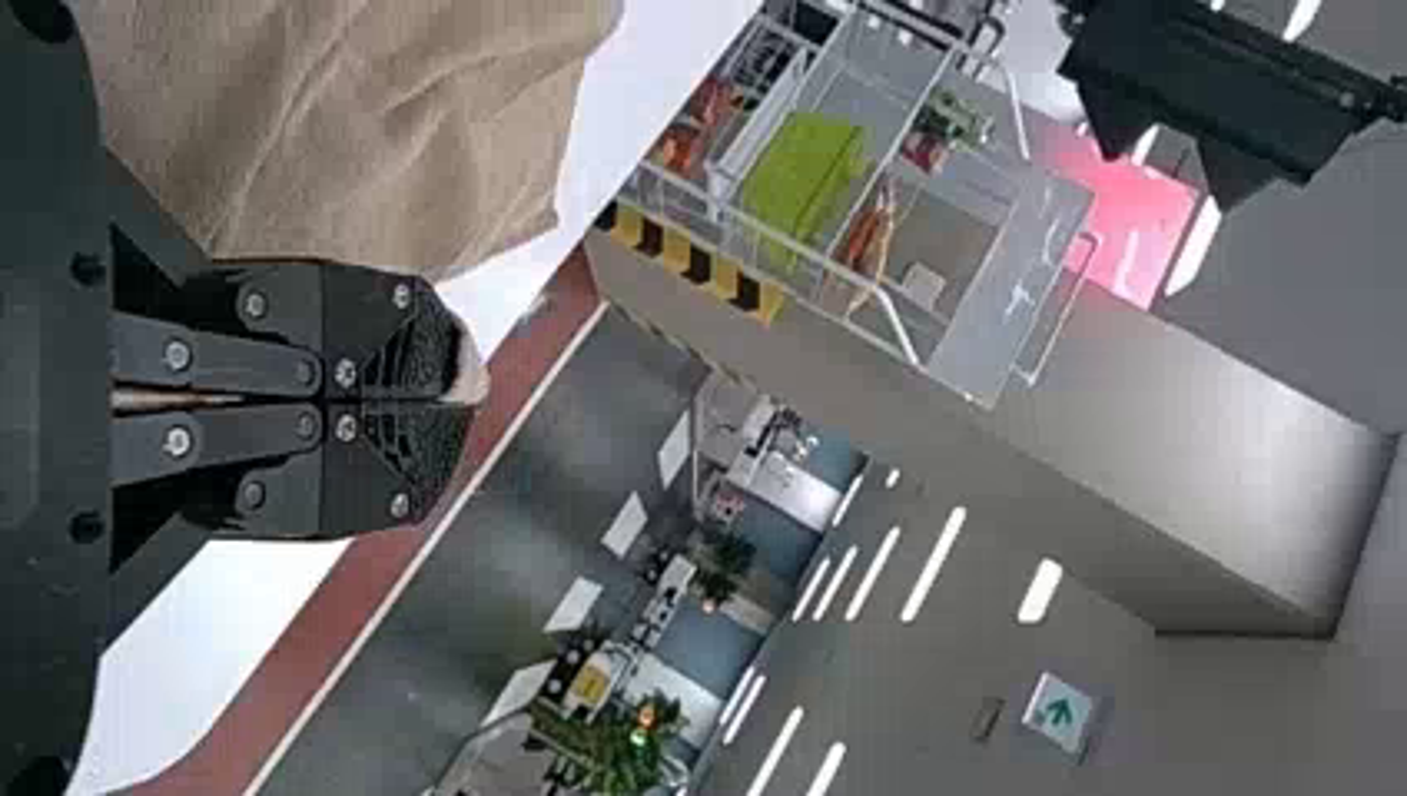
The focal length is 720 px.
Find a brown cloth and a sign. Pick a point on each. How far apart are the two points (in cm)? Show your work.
Brown cloth: at (340, 127), depth ≈ 34.9 cm
Sign: at (1063, 704), depth ≈ 287.9 cm
Gap in the image plane ≈ 210.4 cm
Depth gap = 287.9 − 34.9 = 253.0 cm
Distance = √(gap in the image plane² + depth gap²) = √(210.4² + 253.0²) = 329.1 cm
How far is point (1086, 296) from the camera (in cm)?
239.7
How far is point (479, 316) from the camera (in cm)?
60.3
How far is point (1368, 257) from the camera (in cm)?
294.4
